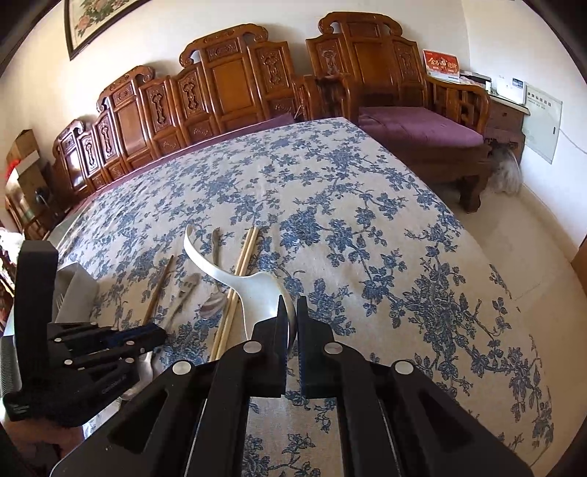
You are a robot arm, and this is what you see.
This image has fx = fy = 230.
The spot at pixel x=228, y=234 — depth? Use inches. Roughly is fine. 11 inches
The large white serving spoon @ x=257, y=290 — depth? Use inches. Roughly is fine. 6 inches
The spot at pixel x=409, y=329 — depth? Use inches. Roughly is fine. 6 inches
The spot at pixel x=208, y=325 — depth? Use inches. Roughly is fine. 8 inches
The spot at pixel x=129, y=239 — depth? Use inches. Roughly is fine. 13 inches
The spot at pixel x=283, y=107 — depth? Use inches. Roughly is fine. 42 inches
